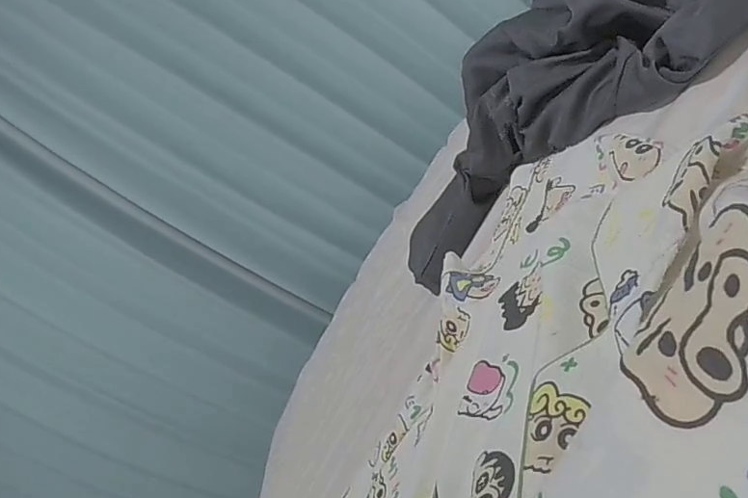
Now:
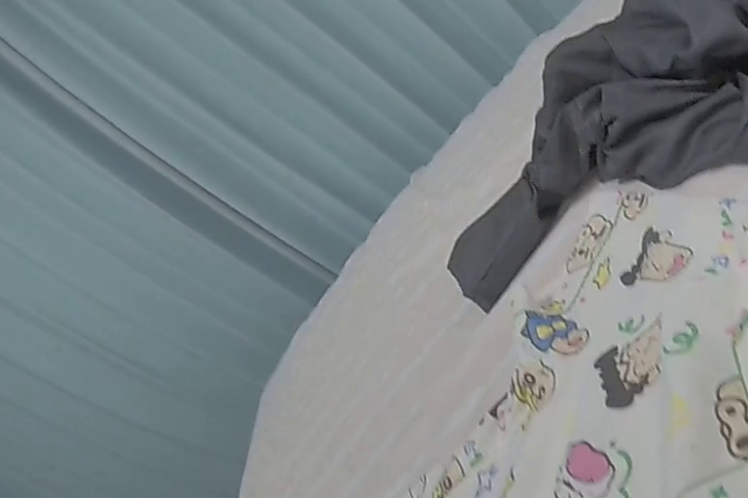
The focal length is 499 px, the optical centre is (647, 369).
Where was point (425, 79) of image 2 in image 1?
[401, 120]
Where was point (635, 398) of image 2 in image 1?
[527, 317]
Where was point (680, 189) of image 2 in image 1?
[575, 145]
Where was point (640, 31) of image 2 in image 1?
[535, 21]
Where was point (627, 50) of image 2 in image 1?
[524, 38]
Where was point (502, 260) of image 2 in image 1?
[444, 244]
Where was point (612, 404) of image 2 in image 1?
[509, 326]
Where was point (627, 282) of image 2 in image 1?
[531, 230]
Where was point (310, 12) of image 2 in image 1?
[287, 69]
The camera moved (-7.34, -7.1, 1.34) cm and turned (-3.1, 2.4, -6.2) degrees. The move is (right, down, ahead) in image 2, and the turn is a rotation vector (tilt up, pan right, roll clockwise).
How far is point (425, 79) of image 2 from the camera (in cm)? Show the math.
Same point in image 1: (401, 120)
Lens distortion: too large to triangulate
Depth ≈ 124.3 cm
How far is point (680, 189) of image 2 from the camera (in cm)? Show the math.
Same point in image 1: (575, 145)
Lens distortion: too large to triangulate
Depth ≈ 35.6 cm
